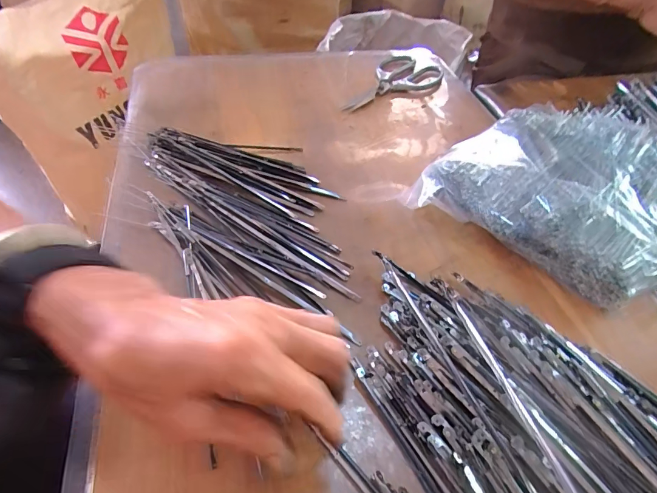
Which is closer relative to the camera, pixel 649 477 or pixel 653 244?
pixel 649 477

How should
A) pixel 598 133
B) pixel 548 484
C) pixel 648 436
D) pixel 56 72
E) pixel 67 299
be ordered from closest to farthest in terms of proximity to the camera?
pixel 67 299 < pixel 548 484 < pixel 648 436 < pixel 598 133 < pixel 56 72

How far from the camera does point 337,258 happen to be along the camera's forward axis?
352mm

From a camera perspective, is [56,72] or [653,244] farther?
[56,72]

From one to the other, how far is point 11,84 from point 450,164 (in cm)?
71.1

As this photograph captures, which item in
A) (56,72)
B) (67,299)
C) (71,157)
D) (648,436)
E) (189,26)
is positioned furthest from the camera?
(189,26)

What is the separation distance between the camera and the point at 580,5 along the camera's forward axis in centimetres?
63.5

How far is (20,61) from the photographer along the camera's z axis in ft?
2.04

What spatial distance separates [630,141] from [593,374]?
275 mm

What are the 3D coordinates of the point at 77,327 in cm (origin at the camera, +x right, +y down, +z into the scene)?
(-11.9, 3.8, 18.5)

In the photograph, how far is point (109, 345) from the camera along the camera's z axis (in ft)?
0.59

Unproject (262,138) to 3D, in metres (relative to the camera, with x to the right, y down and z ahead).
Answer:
(-0.079, -0.130, 0.467)

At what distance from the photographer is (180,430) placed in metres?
0.18

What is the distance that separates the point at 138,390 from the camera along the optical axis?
175 mm

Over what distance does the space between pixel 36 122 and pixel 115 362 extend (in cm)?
73.0

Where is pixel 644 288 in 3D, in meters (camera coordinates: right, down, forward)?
(0.261, 0.034, 0.323)

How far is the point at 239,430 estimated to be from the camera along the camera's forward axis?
0.19 meters

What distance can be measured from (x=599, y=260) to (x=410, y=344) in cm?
17.3

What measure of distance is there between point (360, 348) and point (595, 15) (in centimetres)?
70.1

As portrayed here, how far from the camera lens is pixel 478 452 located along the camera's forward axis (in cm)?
22.8

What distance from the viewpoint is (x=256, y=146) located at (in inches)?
17.80

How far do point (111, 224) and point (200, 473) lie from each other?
0.784 ft
